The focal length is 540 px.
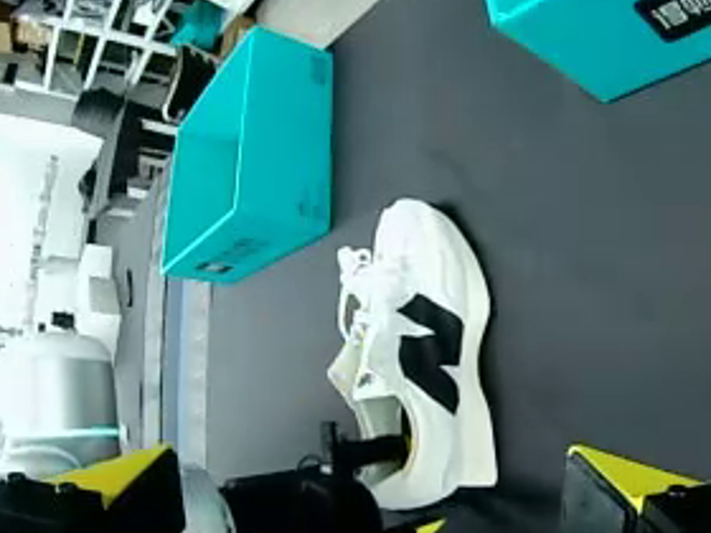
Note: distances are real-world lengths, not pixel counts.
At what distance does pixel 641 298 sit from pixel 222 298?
2.718 feet

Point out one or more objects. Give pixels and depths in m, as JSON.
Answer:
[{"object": "shoe", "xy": [427, 338], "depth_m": 0.434}]

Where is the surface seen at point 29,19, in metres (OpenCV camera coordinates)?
(-2.551, -1.903, 3.254)

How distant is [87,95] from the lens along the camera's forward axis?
418.7 centimetres

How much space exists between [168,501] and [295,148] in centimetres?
64.5

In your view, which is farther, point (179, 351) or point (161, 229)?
point (161, 229)

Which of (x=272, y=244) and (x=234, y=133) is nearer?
(x=272, y=244)

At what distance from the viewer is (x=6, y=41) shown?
12.496ft

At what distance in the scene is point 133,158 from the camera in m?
3.531

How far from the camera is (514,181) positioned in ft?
1.514

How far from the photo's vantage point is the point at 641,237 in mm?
350

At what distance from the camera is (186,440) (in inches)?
45.62

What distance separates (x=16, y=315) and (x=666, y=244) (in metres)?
4.703

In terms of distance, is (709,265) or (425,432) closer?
(709,265)

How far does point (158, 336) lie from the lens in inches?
58.90

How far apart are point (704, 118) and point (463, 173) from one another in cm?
25.0

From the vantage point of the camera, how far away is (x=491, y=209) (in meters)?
0.481

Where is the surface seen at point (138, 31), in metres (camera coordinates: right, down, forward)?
(-1.795, -1.915, 3.823)
